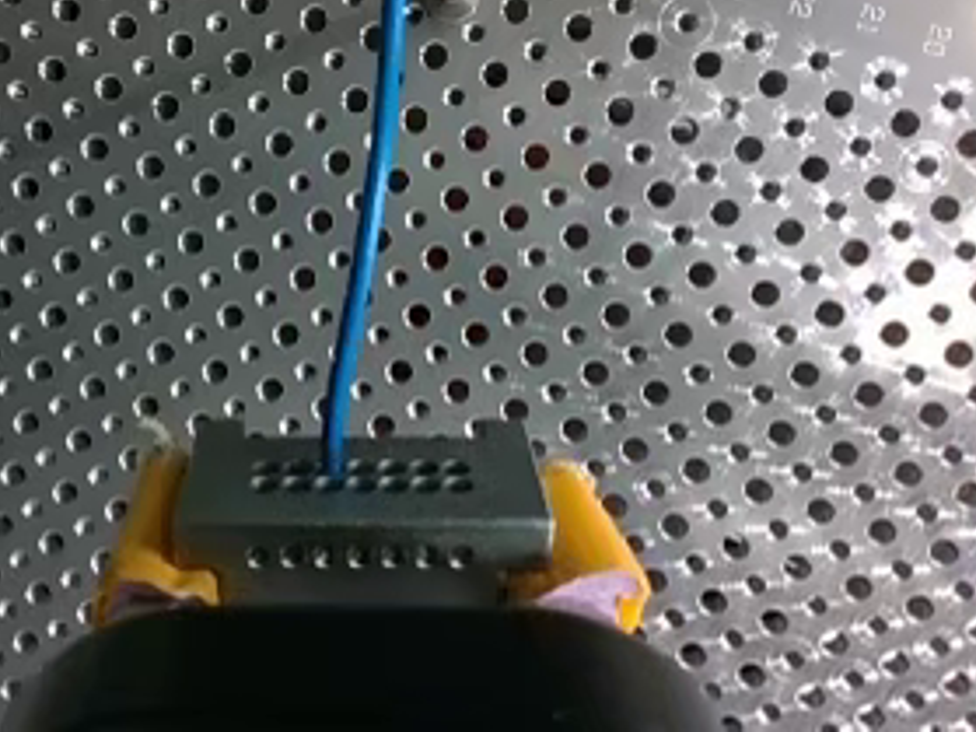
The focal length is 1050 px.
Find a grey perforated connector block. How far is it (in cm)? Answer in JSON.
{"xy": [411, 530], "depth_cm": 11.5}
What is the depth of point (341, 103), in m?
0.338
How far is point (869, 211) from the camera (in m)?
0.320
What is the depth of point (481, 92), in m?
0.331
